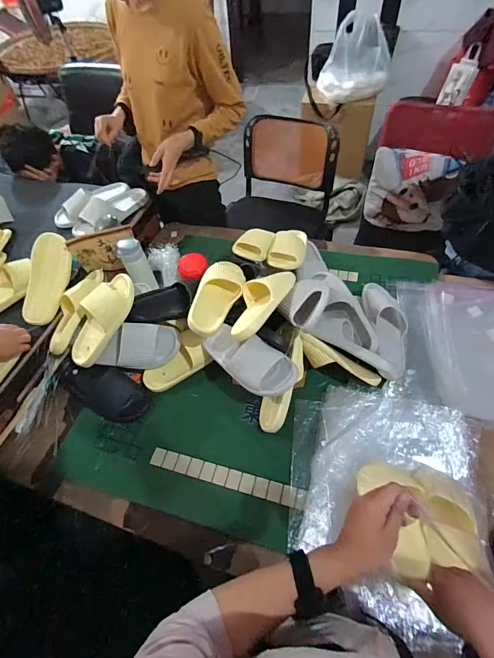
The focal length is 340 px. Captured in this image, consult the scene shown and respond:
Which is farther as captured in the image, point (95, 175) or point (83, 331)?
point (95, 175)

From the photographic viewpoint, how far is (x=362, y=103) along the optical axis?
1773 mm

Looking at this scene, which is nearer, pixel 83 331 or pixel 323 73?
pixel 83 331

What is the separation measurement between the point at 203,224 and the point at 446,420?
1037 mm

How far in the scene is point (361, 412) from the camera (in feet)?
2.483

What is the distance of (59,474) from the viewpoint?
0.774 m

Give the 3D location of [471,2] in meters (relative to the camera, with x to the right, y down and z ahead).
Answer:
(1.021, -1.488, 1.540)

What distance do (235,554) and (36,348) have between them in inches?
26.76

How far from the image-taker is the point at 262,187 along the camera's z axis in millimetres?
2183

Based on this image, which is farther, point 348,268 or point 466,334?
point 348,268

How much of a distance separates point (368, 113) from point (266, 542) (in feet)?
6.733

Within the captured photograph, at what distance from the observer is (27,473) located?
2.561 ft

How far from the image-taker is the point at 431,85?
178.2 centimetres

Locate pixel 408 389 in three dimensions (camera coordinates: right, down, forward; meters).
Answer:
(0.369, 0.139, 0.775)

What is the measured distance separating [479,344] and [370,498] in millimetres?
625

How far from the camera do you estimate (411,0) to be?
1.610 m

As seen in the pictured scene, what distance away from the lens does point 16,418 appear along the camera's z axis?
0.835 m

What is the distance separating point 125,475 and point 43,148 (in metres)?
1.206

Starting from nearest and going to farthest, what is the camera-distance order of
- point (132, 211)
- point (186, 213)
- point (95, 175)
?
point (132, 211) < point (186, 213) < point (95, 175)

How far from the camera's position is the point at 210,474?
2.434 feet

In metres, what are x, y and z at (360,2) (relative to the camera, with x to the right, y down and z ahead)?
(0.551, -1.579, 1.636)

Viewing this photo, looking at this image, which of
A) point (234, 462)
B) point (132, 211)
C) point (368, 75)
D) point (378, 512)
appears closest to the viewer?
point (378, 512)

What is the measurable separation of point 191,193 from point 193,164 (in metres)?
0.182
